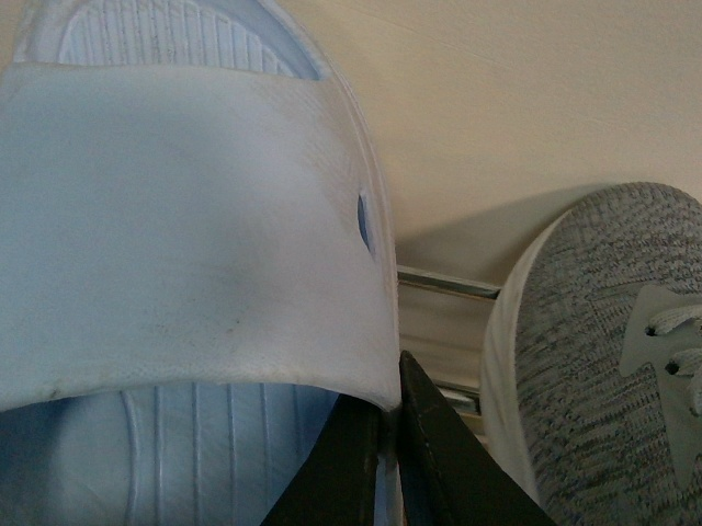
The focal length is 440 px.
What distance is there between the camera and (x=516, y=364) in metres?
0.17

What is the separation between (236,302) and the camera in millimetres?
66

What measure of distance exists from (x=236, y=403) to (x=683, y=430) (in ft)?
0.41

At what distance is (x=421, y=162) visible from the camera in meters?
0.21

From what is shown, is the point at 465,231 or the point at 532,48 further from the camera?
the point at 465,231

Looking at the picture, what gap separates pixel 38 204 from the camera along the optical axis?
69 mm

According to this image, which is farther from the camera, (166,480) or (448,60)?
(448,60)

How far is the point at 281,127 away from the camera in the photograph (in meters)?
0.08

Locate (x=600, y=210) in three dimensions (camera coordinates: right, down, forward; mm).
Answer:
(110, -25, 191)

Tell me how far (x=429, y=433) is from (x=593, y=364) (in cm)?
10.4

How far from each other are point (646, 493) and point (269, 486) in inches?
4.06

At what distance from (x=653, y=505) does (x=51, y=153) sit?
6.44 inches

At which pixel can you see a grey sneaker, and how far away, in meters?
[602,362], 0.146 meters

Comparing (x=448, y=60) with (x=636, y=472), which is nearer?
(x=636, y=472)

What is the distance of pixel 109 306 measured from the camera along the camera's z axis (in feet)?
0.20

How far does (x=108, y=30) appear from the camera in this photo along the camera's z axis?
0.10 m

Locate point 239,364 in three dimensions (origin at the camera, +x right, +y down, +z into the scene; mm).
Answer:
(-16, 14, 61)

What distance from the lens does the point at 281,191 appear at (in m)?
0.08
